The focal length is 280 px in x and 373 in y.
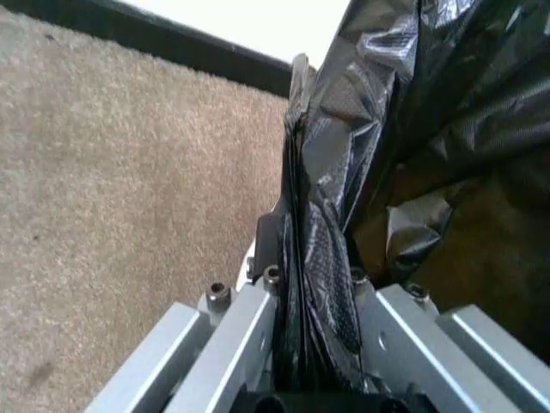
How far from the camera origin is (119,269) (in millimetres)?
299

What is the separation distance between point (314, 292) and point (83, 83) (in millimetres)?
379

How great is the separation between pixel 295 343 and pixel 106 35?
40.9cm

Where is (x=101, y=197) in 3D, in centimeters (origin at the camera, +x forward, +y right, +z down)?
(31.2, -19.4, -1.0)

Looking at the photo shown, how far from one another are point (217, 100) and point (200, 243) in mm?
170

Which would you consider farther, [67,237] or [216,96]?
[216,96]

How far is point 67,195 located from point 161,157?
10.6 cm

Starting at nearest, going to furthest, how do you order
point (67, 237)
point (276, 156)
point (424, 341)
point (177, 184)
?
point (424, 341) < point (67, 237) < point (177, 184) < point (276, 156)

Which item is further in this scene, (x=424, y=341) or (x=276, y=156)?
(x=276, y=156)

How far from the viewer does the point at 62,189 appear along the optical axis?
296mm

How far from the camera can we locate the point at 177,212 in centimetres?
34.5

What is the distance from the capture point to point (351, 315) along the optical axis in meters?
0.090

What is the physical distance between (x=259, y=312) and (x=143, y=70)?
15.13 inches

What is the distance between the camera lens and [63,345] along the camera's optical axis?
26.3cm

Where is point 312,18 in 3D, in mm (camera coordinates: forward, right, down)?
(373, 53, -194)

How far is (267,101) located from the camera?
0.453 metres

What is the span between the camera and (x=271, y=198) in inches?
16.02

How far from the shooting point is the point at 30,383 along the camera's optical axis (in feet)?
0.809

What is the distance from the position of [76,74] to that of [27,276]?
7.52 inches

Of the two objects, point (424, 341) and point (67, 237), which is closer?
point (424, 341)

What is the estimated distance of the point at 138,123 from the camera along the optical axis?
35.6 cm

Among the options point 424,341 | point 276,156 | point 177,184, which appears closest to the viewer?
point 424,341

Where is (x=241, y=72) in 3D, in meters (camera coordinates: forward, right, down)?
(0.427, -0.048, -0.159)
